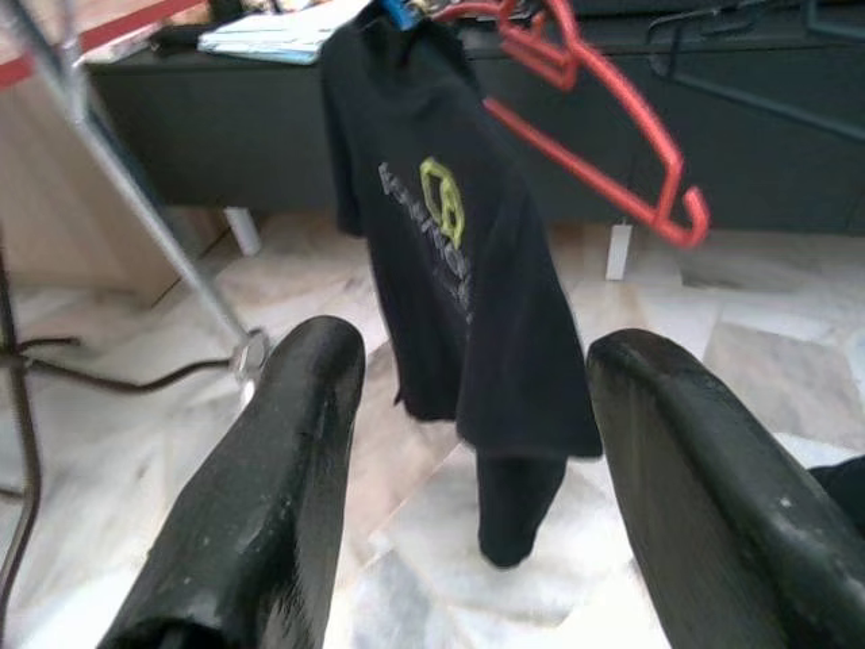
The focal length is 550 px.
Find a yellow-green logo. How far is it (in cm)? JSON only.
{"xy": [446, 210], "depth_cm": 41.7}
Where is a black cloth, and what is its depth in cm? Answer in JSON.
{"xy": [430, 185], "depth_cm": 42.7}
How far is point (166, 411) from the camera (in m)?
1.05
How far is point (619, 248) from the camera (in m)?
1.22
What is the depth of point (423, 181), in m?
0.44
